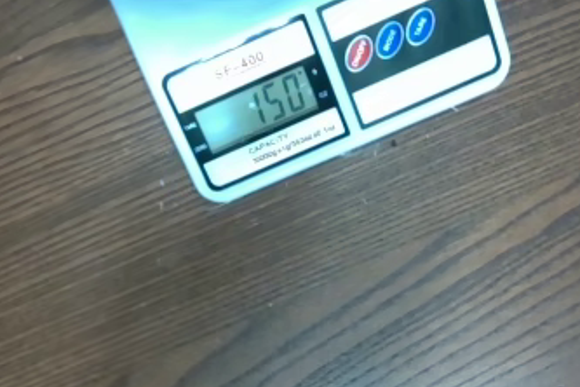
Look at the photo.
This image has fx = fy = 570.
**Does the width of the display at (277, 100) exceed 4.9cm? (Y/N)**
N

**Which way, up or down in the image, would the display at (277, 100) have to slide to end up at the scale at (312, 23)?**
up

